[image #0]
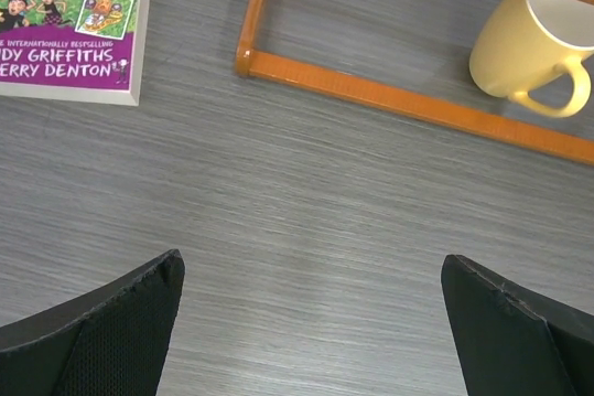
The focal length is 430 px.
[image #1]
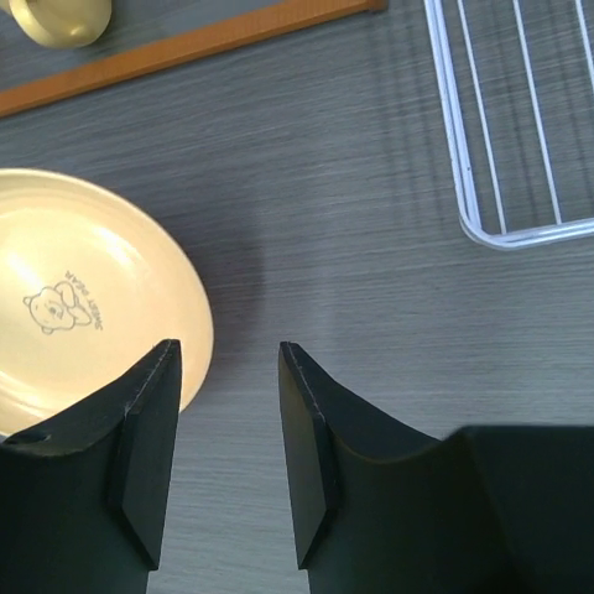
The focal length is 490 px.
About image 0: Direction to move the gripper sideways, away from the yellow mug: left.
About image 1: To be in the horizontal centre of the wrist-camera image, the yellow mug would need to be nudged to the right.
